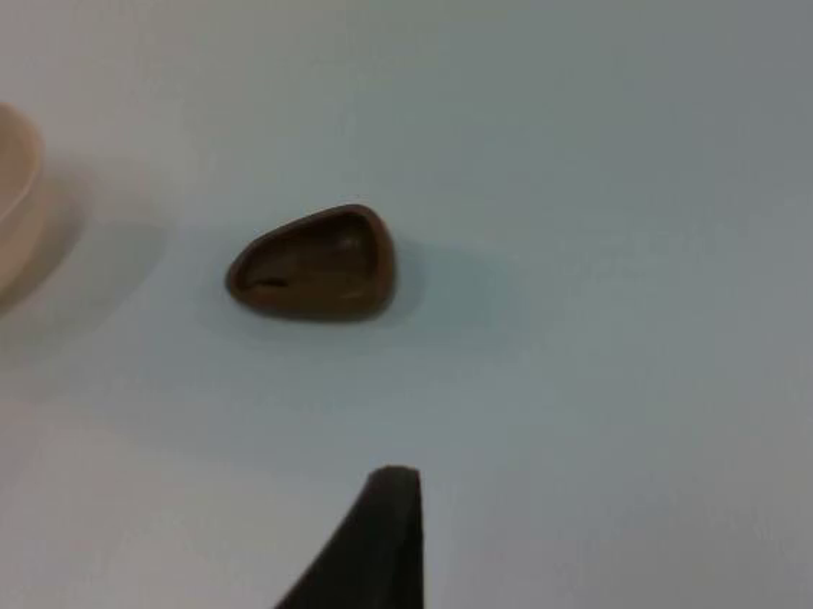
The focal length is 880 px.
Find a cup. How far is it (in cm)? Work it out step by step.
Position in the image: (313, 265)
Endpoints: (231, 263), (395, 263)
Apparent size = 395 - 231 = 164 px
Real size ≈ 9.3 cm
Depth = focal length * real size / apparent size = 880 * 9.3 / 164 = 49.9 cm
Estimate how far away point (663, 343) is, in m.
0.473
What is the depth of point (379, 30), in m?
0.670
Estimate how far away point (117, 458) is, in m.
0.439
